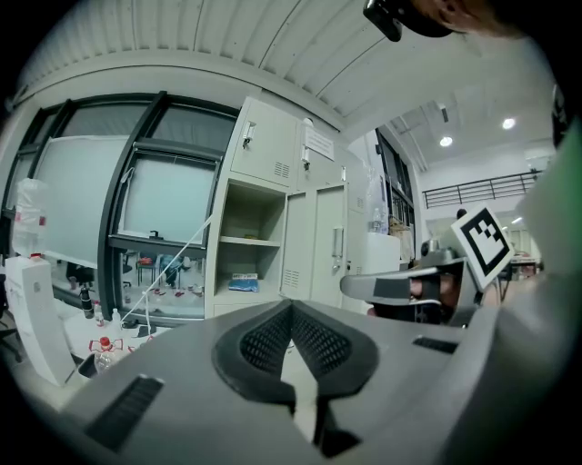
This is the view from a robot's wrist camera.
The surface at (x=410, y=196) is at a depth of 411 cm.
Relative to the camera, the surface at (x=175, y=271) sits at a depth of 115 cm.
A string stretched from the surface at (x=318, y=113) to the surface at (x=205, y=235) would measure 182 cm.
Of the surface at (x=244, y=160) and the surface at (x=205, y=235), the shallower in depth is the surface at (x=244, y=160).
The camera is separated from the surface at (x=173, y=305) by 108 cm.
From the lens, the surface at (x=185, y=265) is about 119 cm away.
